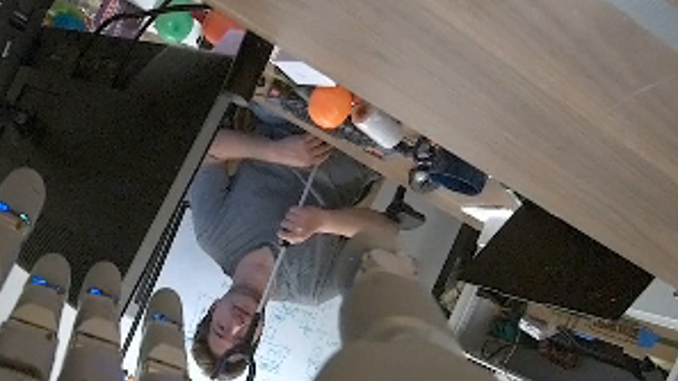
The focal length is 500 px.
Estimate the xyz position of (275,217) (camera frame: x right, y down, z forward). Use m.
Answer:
(-0.189, 0.072, 1.486)

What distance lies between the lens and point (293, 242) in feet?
4.789

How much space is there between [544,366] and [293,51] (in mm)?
2152

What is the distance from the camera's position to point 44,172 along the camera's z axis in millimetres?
684

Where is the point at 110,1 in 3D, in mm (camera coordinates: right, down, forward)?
(-448, -349, 977)

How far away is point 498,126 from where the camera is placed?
0.487 m

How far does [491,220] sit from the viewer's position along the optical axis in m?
1.397

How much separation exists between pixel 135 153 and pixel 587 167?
0.488m

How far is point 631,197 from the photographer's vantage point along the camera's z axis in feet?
1.710

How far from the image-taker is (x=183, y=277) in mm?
1920

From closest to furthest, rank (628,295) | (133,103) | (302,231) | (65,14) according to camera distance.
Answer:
1. (133,103)
2. (628,295)
3. (65,14)
4. (302,231)

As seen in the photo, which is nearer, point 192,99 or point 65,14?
point 192,99

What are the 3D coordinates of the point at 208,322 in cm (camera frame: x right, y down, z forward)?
(-37.7, 35.6, 142.4)

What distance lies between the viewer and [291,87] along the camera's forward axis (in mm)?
1064

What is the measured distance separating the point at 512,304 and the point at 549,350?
21.8 cm

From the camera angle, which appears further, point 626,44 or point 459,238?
point 459,238

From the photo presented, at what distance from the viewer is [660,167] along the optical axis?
1.497ft

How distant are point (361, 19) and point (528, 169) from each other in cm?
23.6

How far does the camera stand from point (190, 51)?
0.703 meters

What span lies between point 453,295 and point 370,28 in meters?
2.253

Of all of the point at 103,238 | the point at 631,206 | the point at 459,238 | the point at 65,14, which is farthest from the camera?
the point at 459,238

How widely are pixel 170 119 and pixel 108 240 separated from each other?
0.559 ft

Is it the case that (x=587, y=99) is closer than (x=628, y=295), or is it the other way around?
(x=587, y=99)
